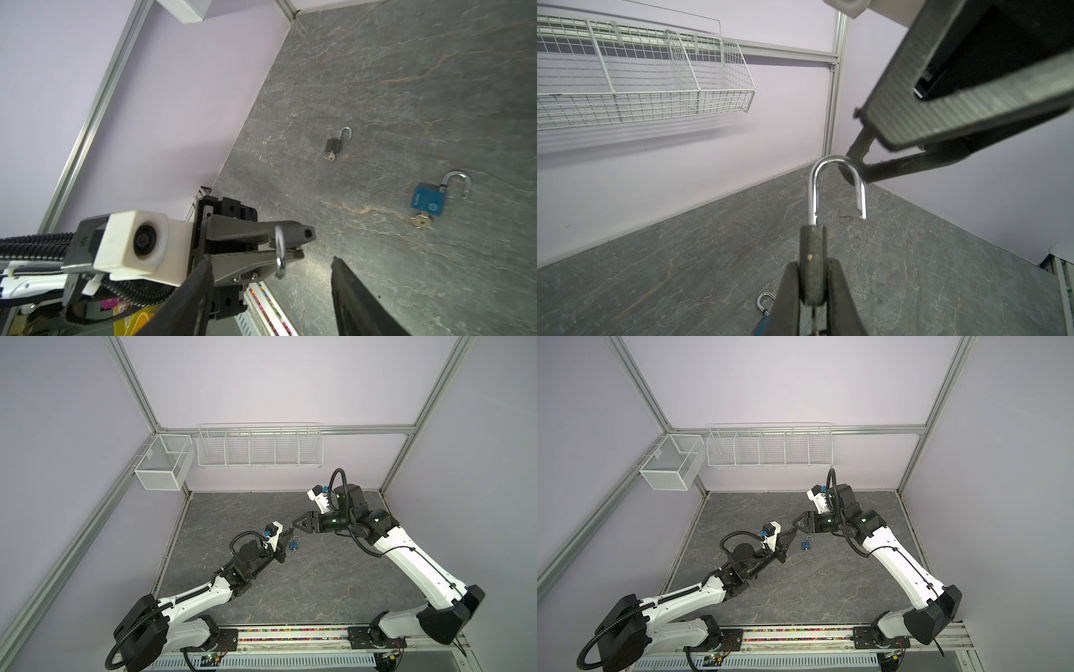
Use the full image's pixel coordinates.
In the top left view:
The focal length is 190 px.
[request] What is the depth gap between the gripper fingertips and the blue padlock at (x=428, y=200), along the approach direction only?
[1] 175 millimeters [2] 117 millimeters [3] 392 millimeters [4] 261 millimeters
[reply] 1
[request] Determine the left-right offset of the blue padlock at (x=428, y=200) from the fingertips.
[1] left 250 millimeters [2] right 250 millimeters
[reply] 2
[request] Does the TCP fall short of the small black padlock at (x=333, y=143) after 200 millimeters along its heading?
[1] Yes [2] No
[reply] 1
